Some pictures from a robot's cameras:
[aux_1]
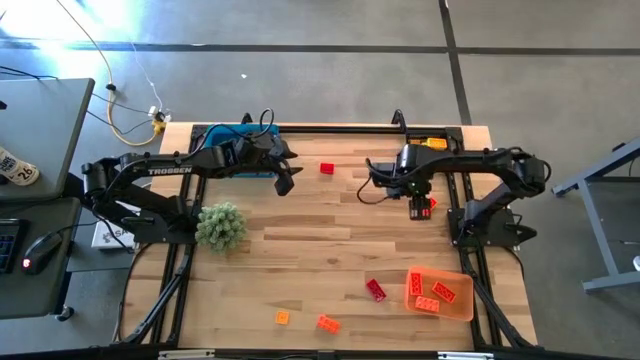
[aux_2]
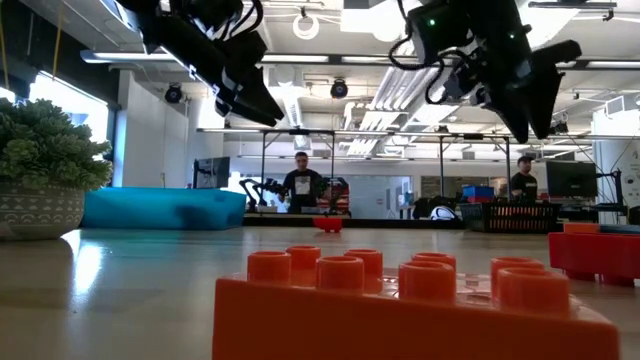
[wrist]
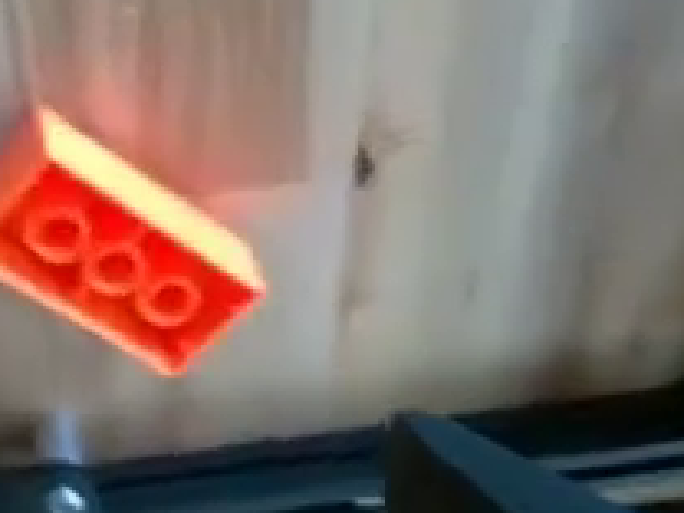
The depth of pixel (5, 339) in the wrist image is 261 millimetres.
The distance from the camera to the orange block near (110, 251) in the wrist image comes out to 230 millimetres.
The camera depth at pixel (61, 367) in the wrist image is 272 millimetres.
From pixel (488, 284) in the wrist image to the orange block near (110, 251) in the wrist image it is 111 millimetres.
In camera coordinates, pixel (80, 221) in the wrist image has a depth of 221 millimetres.
